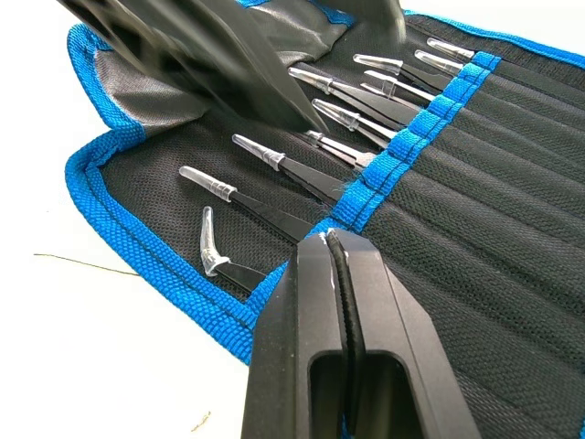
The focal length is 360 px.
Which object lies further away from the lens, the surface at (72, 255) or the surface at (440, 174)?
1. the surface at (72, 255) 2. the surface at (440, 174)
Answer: 2. the surface at (440, 174)
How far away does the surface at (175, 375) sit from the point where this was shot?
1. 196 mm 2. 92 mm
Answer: 2. 92 mm
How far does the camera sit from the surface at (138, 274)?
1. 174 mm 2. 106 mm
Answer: 2. 106 mm
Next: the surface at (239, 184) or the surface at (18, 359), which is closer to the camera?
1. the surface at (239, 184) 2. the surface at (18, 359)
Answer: 2. the surface at (18, 359)
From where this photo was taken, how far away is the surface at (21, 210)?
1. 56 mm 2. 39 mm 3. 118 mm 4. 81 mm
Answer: 3. 118 mm
